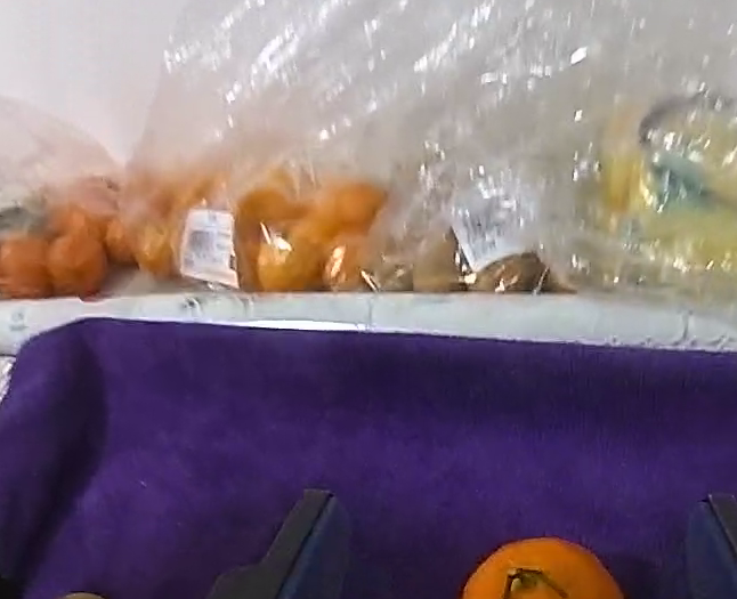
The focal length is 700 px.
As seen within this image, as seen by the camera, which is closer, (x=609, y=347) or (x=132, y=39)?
(x=609, y=347)

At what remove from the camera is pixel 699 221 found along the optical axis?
0.799 ft

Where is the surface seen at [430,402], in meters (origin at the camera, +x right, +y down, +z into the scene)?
(0.022, 0.037, 0.253)

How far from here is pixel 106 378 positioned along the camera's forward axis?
30.9 cm

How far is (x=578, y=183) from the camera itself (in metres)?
0.271

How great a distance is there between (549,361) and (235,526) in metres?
0.128

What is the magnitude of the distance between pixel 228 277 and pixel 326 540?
0.272m

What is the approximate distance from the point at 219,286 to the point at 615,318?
0.213 metres

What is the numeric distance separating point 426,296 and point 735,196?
0.129 m

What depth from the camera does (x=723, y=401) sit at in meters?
0.205

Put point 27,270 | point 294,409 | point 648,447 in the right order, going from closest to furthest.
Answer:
point 648,447, point 294,409, point 27,270

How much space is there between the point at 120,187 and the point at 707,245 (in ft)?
1.213

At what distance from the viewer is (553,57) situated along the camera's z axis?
29.6 centimetres

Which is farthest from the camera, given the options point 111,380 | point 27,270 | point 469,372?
point 27,270

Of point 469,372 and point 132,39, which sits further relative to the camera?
point 132,39

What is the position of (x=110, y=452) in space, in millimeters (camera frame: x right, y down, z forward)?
(-117, 65, 292)

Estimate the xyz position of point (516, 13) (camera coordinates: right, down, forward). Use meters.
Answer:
(0.064, -0.134, 0.303)

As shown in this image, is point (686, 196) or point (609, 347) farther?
point (686, 196)

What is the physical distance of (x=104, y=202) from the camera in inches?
17.56

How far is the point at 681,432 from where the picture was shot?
0.212 meters

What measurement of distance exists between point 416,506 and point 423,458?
2.0 centimetres

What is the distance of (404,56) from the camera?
0.333m

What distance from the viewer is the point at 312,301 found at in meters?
0.297
